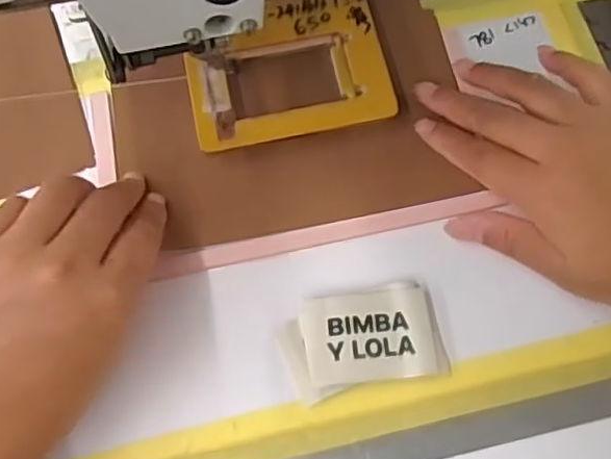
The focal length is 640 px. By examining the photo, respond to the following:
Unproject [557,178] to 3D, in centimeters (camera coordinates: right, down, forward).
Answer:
(11.4, -2.3, 28.3)

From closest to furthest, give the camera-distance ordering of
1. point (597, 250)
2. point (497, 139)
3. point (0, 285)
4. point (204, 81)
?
point (0, 285)
point (597, 250)
point (497, 139)
point (204, 81)

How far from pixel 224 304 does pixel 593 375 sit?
7.05 inches

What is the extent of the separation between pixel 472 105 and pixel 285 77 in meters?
0.105

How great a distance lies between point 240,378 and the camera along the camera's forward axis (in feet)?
0.994

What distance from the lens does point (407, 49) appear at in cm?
36.5

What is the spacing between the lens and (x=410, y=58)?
362mm

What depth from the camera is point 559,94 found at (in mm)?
301

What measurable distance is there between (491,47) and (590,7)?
6.9 centimetres

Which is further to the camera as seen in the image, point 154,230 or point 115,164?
point 115,164

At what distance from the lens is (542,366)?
300mm

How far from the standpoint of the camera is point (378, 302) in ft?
1.004

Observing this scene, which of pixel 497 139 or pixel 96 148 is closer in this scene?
pixel 497 139

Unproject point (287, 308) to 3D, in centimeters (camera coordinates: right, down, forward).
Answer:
(-0.9, 3.9, 31.6)

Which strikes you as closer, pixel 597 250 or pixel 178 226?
pixel 597 250

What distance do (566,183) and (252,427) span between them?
0.180 metres

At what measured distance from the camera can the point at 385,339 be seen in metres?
0.299

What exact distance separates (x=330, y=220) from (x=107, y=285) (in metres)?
0.123

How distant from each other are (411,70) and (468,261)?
0.384 feet

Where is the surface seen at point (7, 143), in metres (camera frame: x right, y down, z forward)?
(-0.159, -0.046, 0.345)

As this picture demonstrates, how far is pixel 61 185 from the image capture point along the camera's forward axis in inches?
11.12

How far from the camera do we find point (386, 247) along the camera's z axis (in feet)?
1.065

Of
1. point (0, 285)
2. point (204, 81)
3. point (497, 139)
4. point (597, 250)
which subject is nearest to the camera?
point (0, 285)
